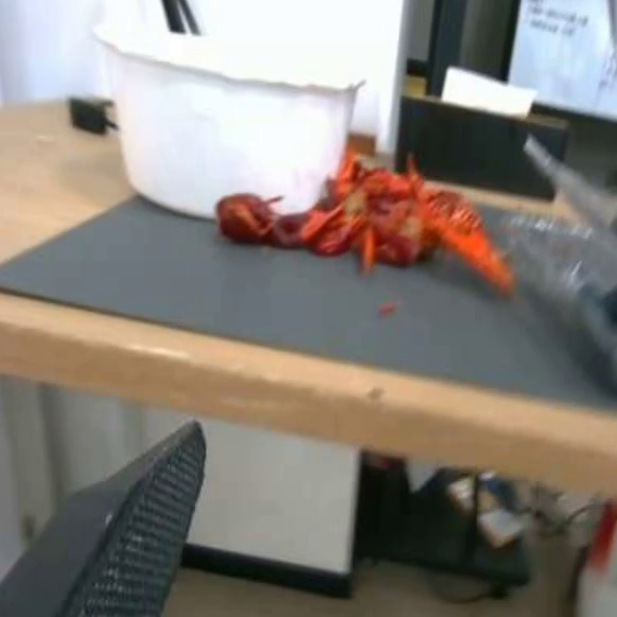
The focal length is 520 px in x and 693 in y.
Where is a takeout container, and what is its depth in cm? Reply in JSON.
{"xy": [223, 118], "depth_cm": 38.4}
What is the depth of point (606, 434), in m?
0.261
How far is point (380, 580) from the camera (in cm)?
123.5
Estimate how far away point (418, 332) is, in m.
0.319
